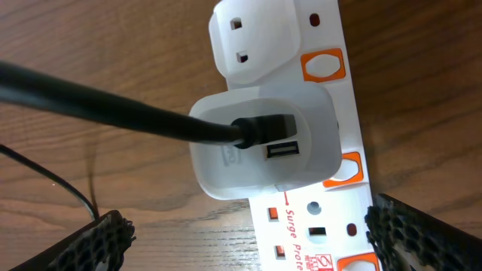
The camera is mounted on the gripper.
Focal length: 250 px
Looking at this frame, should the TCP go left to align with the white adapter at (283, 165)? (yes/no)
no

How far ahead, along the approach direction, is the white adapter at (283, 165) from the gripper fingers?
1.3 cm ahead.

